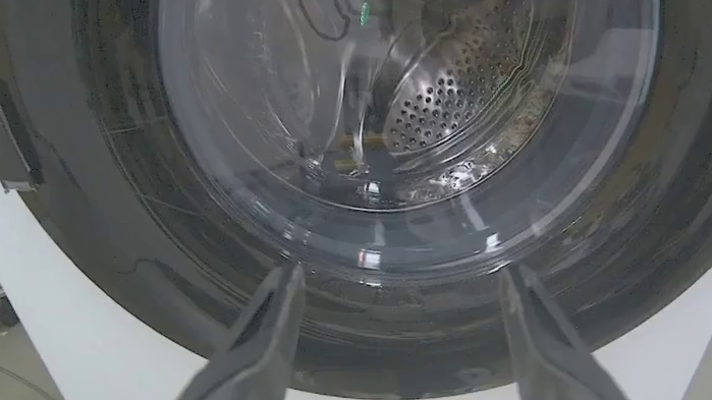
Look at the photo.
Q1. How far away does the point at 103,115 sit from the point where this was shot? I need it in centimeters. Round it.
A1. 31 centimeters.

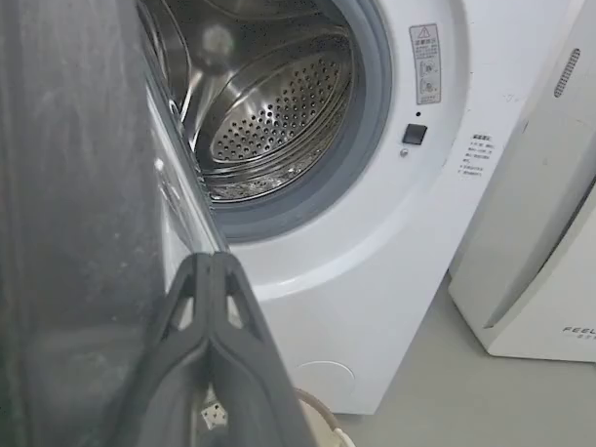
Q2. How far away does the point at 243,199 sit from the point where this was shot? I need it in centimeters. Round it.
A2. 61 centimeters.

